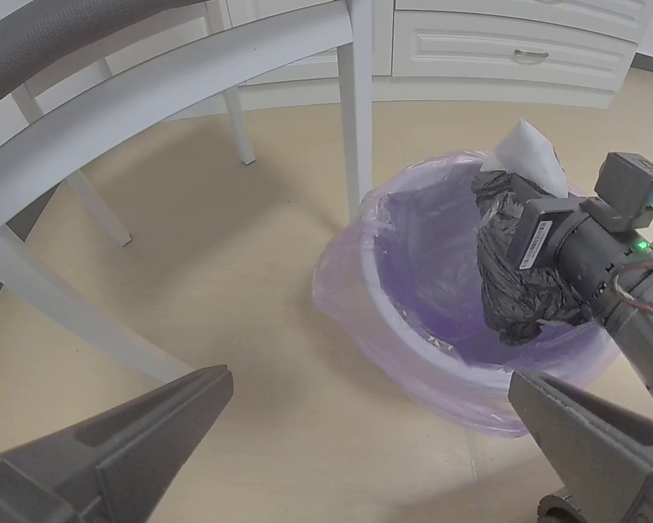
How much deeper does the spot at pixel <282, 134> sit in the image than the spot at pixel <406, 478>?
[A] 41.3 centimeters [B] 23.0 centimeters

A

Which one is more in the foreground, the spot at pixel <334, 18> or the spot at pixel <441, 8>?
[A] the spot at pixel <441, 8> [B] the spot at pixel <334, 18>

B

Distance of the spot at pixel <292, 377> from the lens?
[A] 42.6 centimeters [B] 24.9 centimeters

A

Distance from the spot at pixel <348, 485> to the spot at pixel <334, 18>?
[A] 49.9 centimeters [B] 33.5 centimeters

A

how far away is the spot at pixel <249, 191> from the camera in this shot
[A] 42.7 centimeters [B] 145.7 centimeters [C] 64.3 centimeters [D] 96.8 centimeters

C

The spot at pixel <348, 485> — depth?
[A] 52.9 centimeters [B] 34.1 centimeters

B

